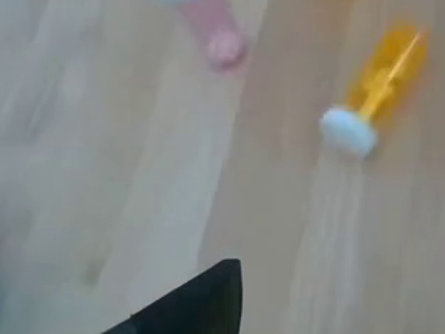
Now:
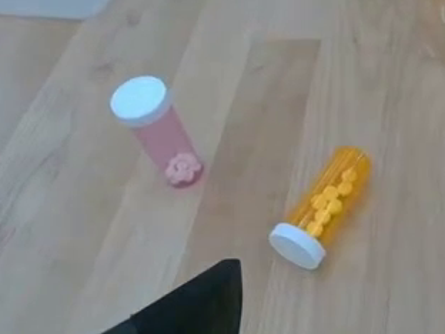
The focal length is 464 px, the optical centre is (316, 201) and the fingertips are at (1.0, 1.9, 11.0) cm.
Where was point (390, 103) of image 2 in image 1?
out of view
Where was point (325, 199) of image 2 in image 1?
[378, 84]
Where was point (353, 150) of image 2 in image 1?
[407, 29]
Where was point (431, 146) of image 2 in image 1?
out of view
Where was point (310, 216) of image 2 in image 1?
[361, 101]
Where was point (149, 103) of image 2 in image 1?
out of view
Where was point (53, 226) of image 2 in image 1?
[97, 108]
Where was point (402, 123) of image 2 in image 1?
out of view
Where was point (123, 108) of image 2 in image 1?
out of view
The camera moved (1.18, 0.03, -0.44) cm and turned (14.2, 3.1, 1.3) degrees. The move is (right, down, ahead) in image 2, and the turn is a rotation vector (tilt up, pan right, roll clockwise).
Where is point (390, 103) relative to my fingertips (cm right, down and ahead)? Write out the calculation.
In image 1: out of view, so can't triangulate
Depth by eye ~ 27.3 cm
Right of the camera = (x - centre x) * depth / focal length = (390 - 316) * 27.3 / 464 = 4.4 cm
Down from the camera = (y - centre y) * depth / focal length = (103 - 201) * 27.3 / 464 = -5.8 cm
Offset = (right, down, depth) - fingertips = (4.4, -5.8, 27.3) - (1.0, 1.9, 11.0) = (3.4, -7.7, 16.3) cm
Between the fingers? no
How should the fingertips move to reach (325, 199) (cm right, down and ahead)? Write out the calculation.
In image 1: (378, 84)
Lens distortion: small
Without the rotation = (378, 84) rotated by (-14.2, -3.1, -1.3) degrees = (350, 201)
Parallax in x = 350 - 325 = 25 px
Pixels from centre = 350 - 316 = 34 px
Depth = (focal length * move right - pixels from centre * move ahead) / parallax = (464 * 1.18 - 34 * (-0.44)) / 25 = (547.52 - (-14.96)) / 25 = 562.48 / 25 = 22.5 cm
Right of the camera = (x - centre x) * depth / focal length = (325 - 316) * 22.5 / 464 = 0.4 cm
Down from the camera = (y - centre y) * depth / focal length = (199 - 201) * 22.5 / 464 = -0.1 cm
Offset = (right, down, depth) - fingertips = (0.4, -0.1, 22.5) - (1.0, 1.9, 11.0) = (-0.6, -2.0, 11.5) cm
Between the fingers? no
